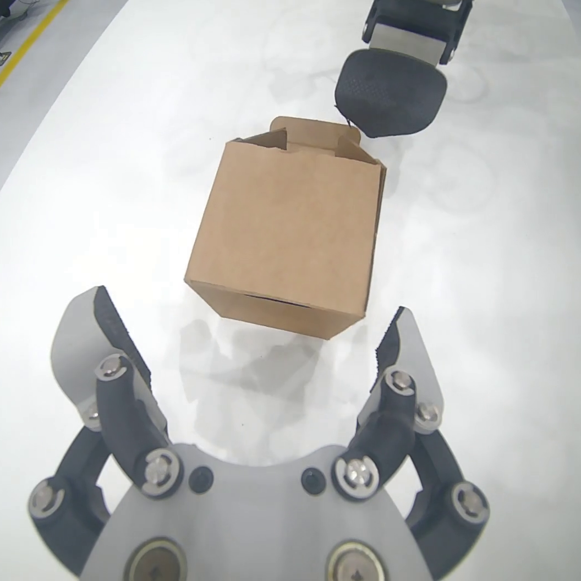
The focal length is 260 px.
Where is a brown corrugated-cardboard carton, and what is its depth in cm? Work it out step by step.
Location: (283, 248)
Endpoints: (206, 204), (374, 240)
Apparent size = √((374 − 206)² + (240 − 204)²) = 172 px
Physical size ≈ 8.1 cm
Distance from the camera = focal length × physical size ÷ apparent size = 260 × 8.1 ÷ 172 = 12.2 cm
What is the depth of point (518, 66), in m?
0.251
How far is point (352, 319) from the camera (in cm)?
11.7
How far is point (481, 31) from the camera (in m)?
0.267
